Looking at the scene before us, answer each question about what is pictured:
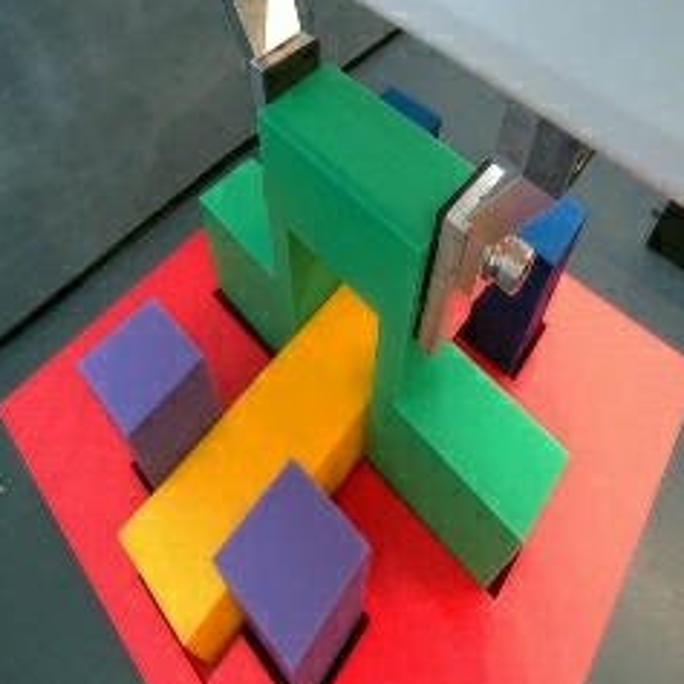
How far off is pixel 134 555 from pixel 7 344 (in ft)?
0.715

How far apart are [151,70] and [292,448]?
268 millimetres

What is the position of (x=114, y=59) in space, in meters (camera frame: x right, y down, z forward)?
(-0.159, -0.148, 0.306)

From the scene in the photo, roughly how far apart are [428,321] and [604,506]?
4.20 inches

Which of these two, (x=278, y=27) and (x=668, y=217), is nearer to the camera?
(x=278, y=27)

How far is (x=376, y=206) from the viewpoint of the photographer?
121 millimetres

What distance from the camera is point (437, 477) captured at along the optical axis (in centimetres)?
15.9

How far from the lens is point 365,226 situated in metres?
0.126

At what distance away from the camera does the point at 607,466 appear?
18.8cm

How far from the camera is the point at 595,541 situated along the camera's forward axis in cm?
17.3

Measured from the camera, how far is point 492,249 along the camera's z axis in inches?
4.34

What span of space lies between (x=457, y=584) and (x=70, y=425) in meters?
0.168

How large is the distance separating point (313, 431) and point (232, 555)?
0.054 m

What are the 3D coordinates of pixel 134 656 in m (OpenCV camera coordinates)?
(-0.072, 0.081, 0.153)

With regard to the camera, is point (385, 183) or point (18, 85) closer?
point (385, 183)

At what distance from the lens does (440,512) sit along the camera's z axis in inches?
6.54

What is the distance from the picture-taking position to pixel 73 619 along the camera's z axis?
209mm

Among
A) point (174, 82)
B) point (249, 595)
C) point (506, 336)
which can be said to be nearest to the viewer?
point (249, 595)

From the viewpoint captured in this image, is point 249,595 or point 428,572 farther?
point 428,572

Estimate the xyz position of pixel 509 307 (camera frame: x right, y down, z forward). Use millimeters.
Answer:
(69, -11, 187)

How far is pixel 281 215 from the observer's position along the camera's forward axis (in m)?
0.158

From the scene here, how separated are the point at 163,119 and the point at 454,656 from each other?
316 millimetres

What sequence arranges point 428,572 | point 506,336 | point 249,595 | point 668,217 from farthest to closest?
point 668,217 → point 506,336 → point 428,572 → point 249,595
